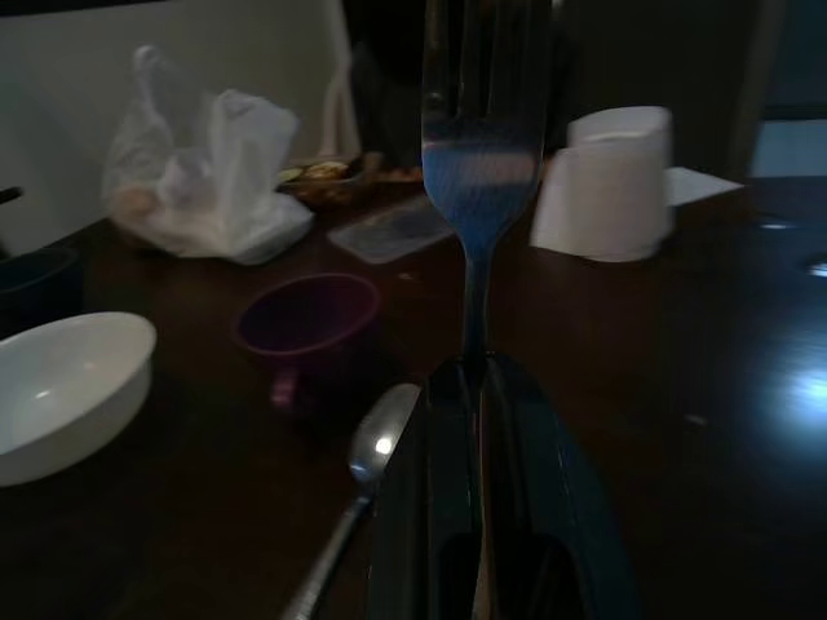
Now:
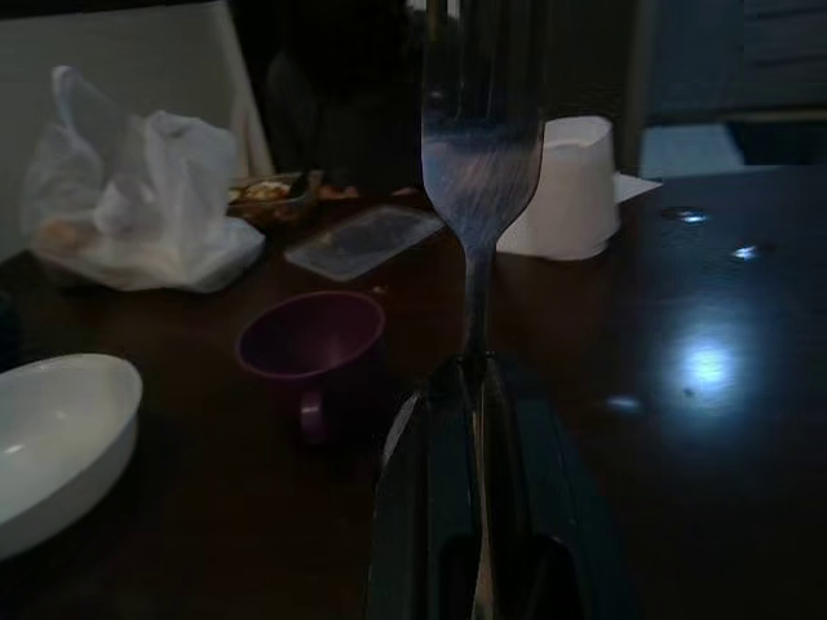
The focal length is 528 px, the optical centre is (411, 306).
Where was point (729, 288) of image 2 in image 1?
[786, 308]
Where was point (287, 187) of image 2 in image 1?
[344, 168]
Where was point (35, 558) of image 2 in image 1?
[42, 489]
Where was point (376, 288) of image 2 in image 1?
[402, 275]
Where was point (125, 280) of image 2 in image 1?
[181, 248]
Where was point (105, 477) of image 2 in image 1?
[104, 426]
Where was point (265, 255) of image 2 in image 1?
[312, 233]
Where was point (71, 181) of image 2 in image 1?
[146, 152]
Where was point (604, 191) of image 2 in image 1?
[653, 190]
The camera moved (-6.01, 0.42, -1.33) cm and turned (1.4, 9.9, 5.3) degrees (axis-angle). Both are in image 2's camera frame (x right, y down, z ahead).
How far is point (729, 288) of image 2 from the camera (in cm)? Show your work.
In image 1: (786, 308)
Lens distortion: small
Without the rotation = (786, 308) rotated by (-1.4, -9.9, -5.3) degrees = (662, 293)
Shift in x = 662 − 729 = -67 px
Pixels from centre = 662 − 411 = 251 px
Depth = (focal length × move right − pixels from centre × move ahead) ÷ shift = (528 × (-6.01) − 251 × (-1.33)) ÷ (-67) = (-3173.28 − (-333.83)) ÷ (-67) = -2839.45 ÷ (-67) = 42.4 cm
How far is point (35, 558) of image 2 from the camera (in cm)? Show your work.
In image 1: (42, 489)
Lens distortion: small
Without the rotation = (42, 489) rotated by (-1.4, -9.9, -5.3) degrees = (-95, 577)
Shift in x = -95 − 35 = -130 px
Pixels from centre = -95 − 411 = -506 px
Depth = (focal length × move right − pixels from centre × move ahead) ÷ shift = (528 × (-6.01) − (-506) × (-1.33)) ÷ (-130) = (-3173.28 − 672.98) ÷ (-130) = -3846.26 ÷ (-130) = 29.6 cm
